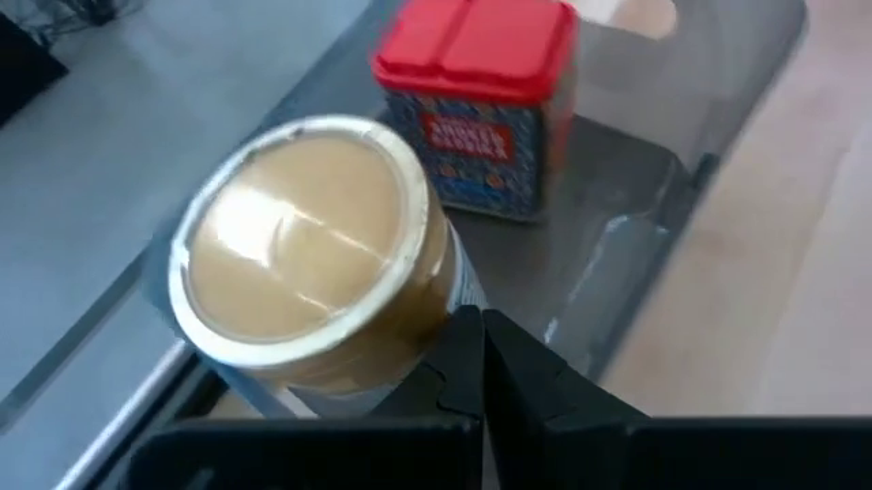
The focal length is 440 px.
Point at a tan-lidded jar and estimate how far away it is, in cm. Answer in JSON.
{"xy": [322, 276], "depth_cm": 8.7}
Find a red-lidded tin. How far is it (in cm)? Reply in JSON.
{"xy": [473, 63], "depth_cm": 14.2}
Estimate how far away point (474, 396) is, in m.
0.065
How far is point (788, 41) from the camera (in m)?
0.227
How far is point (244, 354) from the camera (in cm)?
8.0
